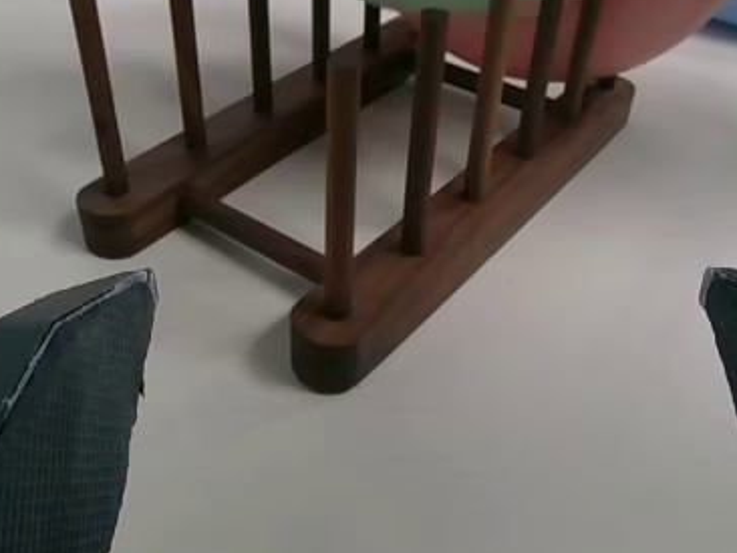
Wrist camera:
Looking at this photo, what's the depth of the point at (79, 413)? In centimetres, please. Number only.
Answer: 7.9
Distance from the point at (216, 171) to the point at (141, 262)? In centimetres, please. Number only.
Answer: 4.4
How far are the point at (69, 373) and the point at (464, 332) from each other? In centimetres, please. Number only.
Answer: 17.5
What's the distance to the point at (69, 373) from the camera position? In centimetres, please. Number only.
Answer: 7.7
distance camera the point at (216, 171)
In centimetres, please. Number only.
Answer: 28.3
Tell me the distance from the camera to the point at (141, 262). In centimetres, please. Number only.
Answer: 26.2
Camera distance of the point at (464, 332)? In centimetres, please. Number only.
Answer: 24.3
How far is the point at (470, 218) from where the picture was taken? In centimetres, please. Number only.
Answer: 25.7
